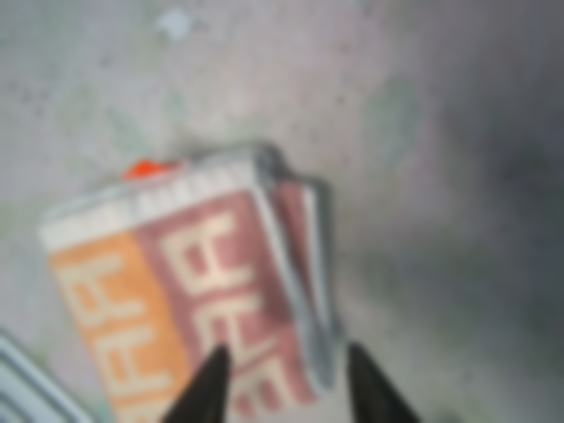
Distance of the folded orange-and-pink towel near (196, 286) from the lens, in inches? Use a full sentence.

The camera is separated from the folded orange-and-pink towel near (196, 286) by 5.0 inches.

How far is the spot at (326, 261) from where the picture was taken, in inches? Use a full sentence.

From the look of it, the spot at (326, 261) is 5.7 inches from the camera.

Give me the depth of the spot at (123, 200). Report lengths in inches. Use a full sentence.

In camera coordinates, the spot at (123, 200) has a depth of 4.5 inches.

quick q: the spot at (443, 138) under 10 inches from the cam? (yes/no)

yes

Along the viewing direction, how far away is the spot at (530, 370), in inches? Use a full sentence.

The spot at (530, 370) sits 5.7 inches from the camera.

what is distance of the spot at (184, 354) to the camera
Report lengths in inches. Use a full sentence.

From the lens, the spot at (184, 354) is about 5.0 inches away.

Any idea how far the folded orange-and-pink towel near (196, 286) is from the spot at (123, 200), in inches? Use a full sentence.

The distance from the folded orange-and-pink towel near (196, 286) to the spot at (123, 200) is 2.1 inches.

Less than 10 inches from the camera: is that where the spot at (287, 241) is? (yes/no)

yes

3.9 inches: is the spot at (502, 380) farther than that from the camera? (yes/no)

yes

